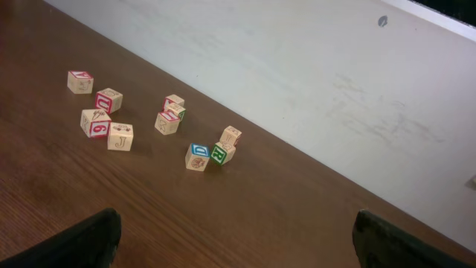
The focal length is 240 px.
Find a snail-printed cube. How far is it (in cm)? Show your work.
Pixel: (94, 117)
Endpoints: (80, 123), (109, 123)
Size in pixels = 109 - 80 = 29 px
Physical size ≈ 4.2 cm
Distance = focal length × physical size / size in pixels = 240 × 4.2 / 29 = 34.8 cm
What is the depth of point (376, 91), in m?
0.532
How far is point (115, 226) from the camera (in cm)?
9.2
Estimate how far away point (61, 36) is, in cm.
60.0
